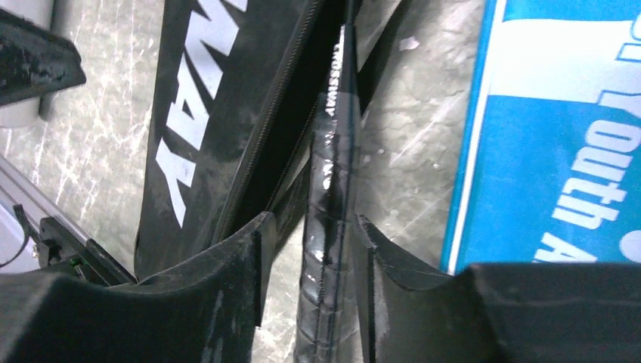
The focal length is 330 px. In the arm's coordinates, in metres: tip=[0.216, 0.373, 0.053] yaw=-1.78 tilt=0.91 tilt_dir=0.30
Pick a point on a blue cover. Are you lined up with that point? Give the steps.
Blue cover: at (546, 200)
Going straight down, the gripper lands at: (329, 215)
Error right in the image ~ 0.089 m
Error up in the image ~ 0.014 m
Image right, in the arm's axes = (cos(yaw), sin(yaw)) = (cos(-1.78), sin(-1.78)) = (-0.208, -0.978)
Image up, in the arm's axes = (-sin(yaw), cos(yaw)) = (0.978, -0.208)
Move = error right * image right + error up * image up = 0.089 * (-0.208, -0.978) + 0.014 * (0.978, -0.208) = (-0.005, -0.090) m
Target = tip + move = (0.216, 0.373) + (-0.005, -0.090) = (0.211, 0.283) m
Distance to move = sqrt((-0.005)**2 + (-0.090)**2) = 0.090 m
Lined up (within 0.02 m)? 0.090 >= 0.02, so no
